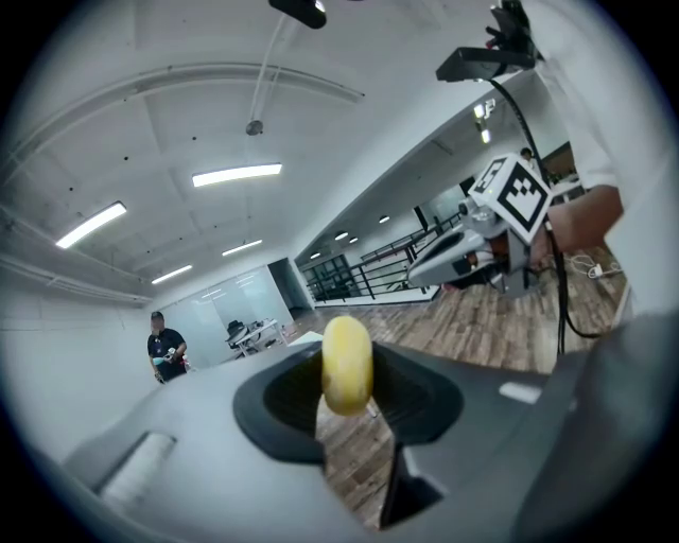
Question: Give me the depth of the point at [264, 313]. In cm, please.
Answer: Roughly 505.9 cm.

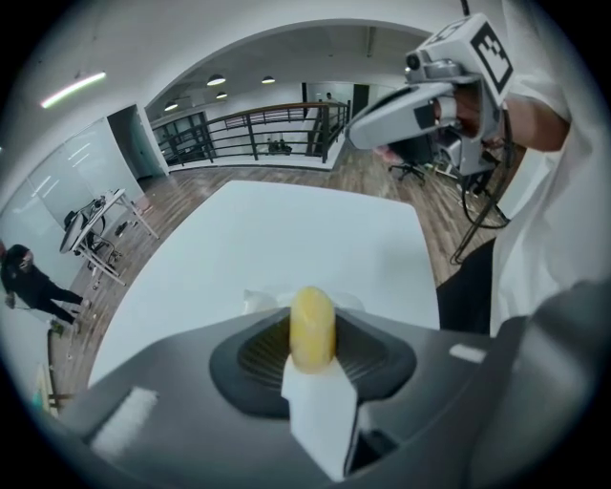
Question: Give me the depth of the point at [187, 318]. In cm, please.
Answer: Roughly 16.9 cm.

